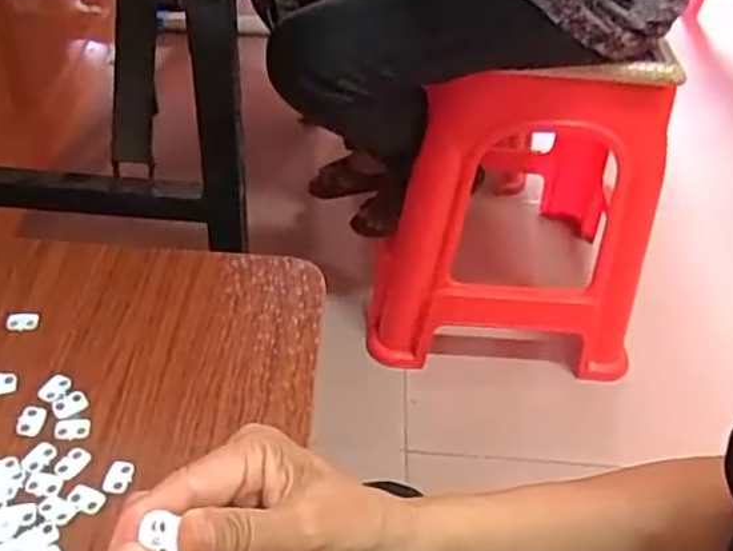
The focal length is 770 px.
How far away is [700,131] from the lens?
7.507 ft

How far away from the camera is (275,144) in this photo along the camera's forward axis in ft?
4.500

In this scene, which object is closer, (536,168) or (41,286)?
(41,286)

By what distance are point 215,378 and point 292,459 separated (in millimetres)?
153

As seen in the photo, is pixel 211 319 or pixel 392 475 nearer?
pixel 211 319

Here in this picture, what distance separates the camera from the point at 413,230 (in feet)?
3.545

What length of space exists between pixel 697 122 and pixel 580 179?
112.8 centimetres

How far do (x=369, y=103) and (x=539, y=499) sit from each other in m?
0.583

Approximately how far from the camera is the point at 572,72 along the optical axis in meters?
0.886

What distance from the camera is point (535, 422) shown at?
3.633 feet

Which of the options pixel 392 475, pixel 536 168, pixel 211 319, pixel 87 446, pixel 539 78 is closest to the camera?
pixel 87 446

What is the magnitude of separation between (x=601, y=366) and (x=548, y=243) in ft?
1.147

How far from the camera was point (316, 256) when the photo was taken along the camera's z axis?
1.387m

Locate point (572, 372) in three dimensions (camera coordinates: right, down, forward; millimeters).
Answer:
(314, 149, 1190)

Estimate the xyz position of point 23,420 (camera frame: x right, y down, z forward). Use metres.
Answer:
(-0.194, 0.082, 0.428)

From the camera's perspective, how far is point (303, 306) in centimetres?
51.8

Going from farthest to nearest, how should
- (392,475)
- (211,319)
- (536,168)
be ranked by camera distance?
(536,168), (392,475), (211,319)

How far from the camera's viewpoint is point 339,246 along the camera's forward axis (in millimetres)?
1388

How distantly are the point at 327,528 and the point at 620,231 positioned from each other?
0.836 meters

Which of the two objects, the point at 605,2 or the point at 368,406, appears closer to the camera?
the point at 605,2

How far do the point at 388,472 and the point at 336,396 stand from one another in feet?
0.451

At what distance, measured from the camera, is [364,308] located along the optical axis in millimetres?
1225

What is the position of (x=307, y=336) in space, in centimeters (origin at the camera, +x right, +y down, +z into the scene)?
(-3.9, 4.0, 49.9)
